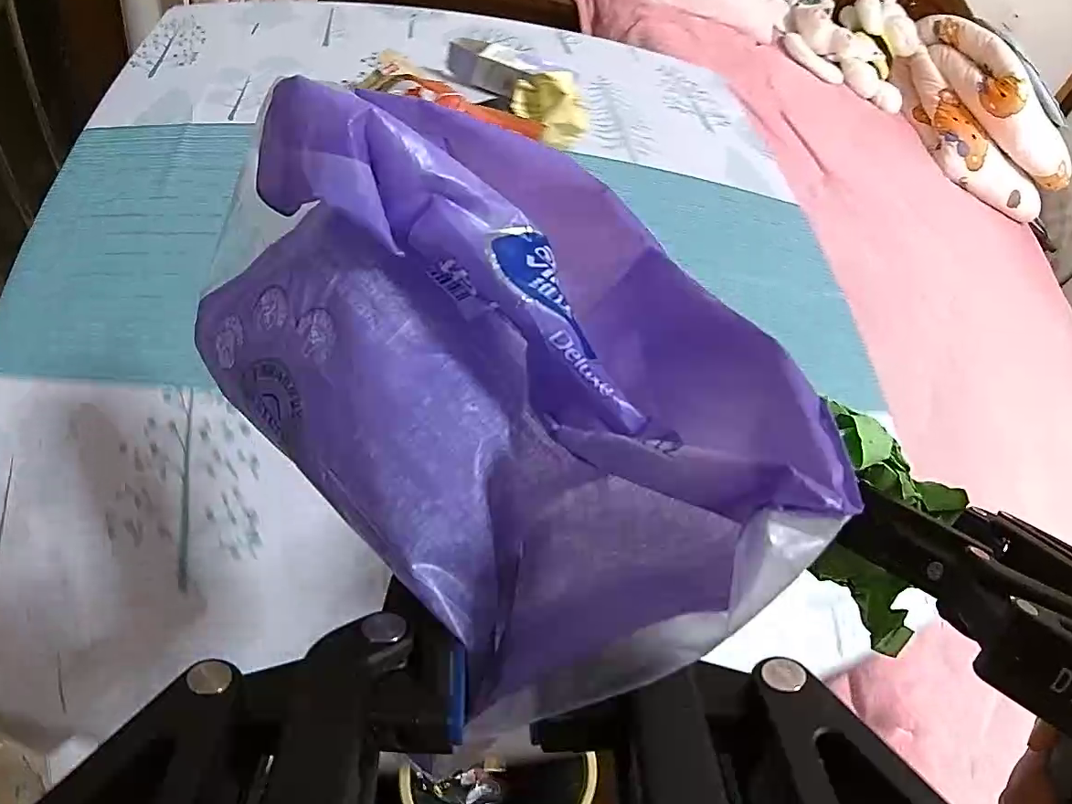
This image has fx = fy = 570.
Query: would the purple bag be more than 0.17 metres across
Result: No.
